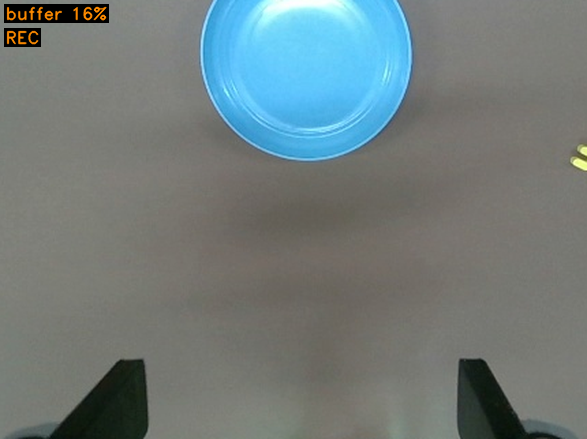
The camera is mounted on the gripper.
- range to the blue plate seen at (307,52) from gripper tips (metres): 0.390
